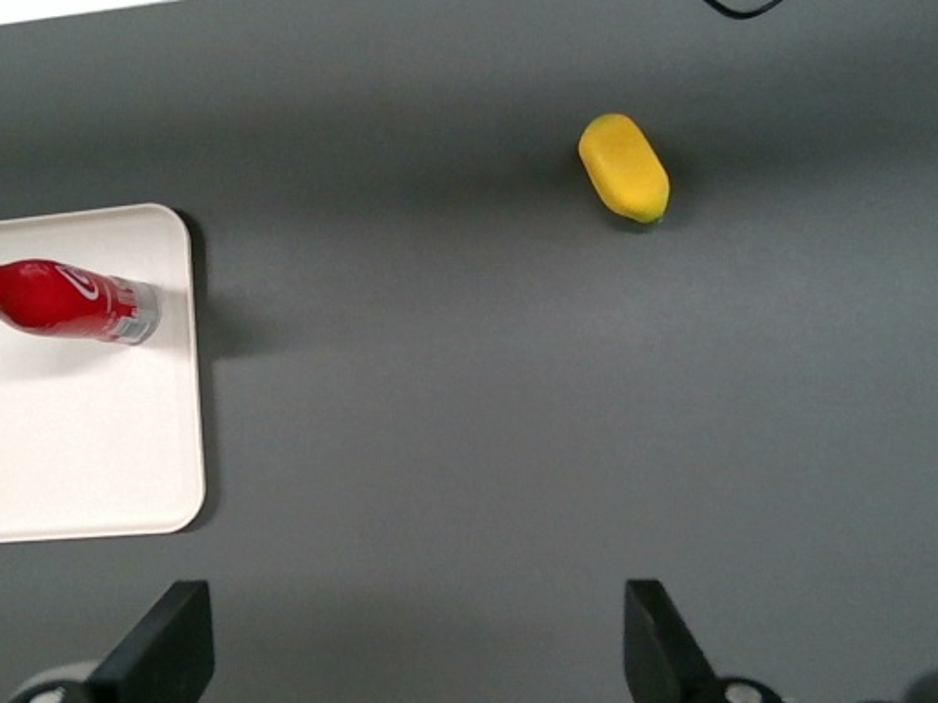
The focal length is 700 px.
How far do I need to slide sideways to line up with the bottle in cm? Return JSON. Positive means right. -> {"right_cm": -25.9}
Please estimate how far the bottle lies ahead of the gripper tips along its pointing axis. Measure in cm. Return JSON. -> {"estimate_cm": 30.4}
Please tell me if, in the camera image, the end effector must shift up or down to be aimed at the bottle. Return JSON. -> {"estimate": "up"}
